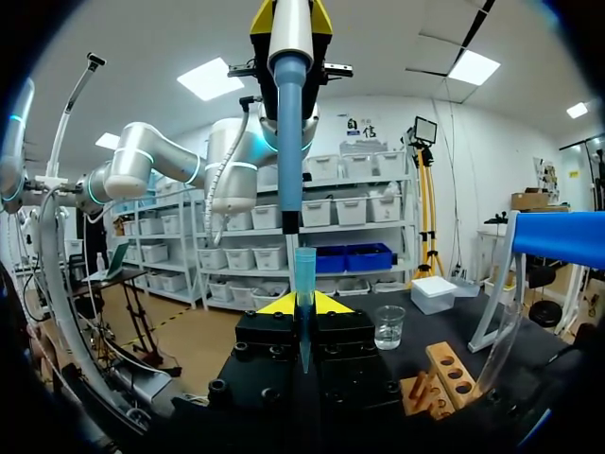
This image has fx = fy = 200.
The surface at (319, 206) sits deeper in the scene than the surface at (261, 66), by 1.60m.
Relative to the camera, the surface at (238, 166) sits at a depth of 0.32m.
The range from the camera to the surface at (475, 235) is 1.99m.
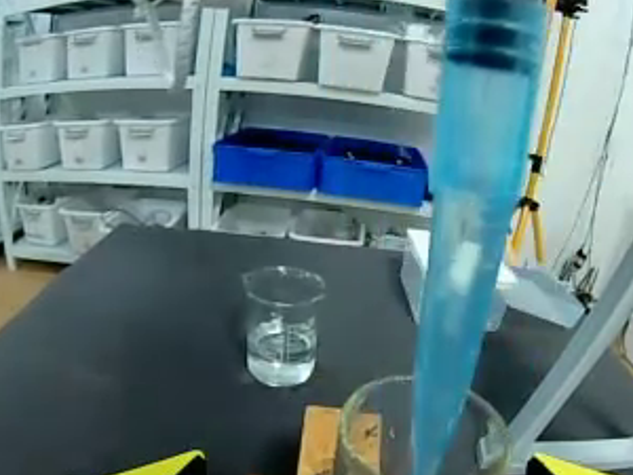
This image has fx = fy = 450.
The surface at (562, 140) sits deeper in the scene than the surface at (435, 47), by 0.62m.
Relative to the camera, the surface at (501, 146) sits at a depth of 0.06m.
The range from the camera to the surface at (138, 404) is 0.31m.
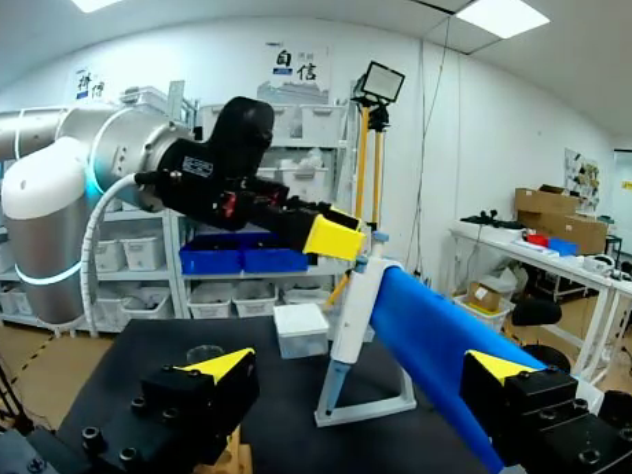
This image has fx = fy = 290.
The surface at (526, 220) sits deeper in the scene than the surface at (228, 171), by 2.41m.
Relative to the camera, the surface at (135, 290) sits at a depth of 1.92m.
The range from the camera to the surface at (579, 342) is 1.26m.
